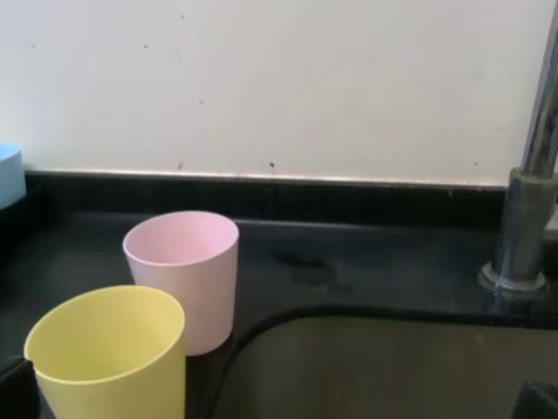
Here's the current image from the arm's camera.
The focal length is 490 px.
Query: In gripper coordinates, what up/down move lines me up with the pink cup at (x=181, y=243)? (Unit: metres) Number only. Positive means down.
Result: 0.11
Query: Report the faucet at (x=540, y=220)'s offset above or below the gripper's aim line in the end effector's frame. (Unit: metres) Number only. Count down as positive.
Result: 0.10
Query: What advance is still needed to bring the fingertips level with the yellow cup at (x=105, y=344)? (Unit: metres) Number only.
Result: 0.13
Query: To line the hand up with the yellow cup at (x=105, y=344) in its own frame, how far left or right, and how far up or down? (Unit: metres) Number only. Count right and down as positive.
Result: -0.10, 0.12
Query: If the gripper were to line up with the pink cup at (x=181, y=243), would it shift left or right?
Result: left
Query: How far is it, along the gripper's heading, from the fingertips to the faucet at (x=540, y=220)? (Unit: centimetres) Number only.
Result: 26
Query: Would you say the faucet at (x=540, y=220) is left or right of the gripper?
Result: right
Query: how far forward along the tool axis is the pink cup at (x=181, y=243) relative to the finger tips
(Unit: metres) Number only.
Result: 0.23
